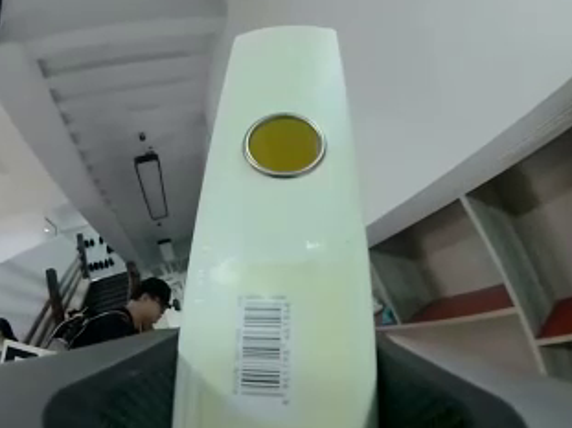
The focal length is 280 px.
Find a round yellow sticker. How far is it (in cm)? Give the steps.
Position in the image: (284, 144)
Edge pixels: (243, 145), (324, 145)
Apparent span = 324 - 243 = 81 px
True span ≈ 3.1 cm
Depth = focal length · true span / apparent span = 280 · 3.1 / 81 = 10.7 cm
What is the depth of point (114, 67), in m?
1.57
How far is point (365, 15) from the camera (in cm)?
61.9
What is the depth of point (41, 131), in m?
1.47
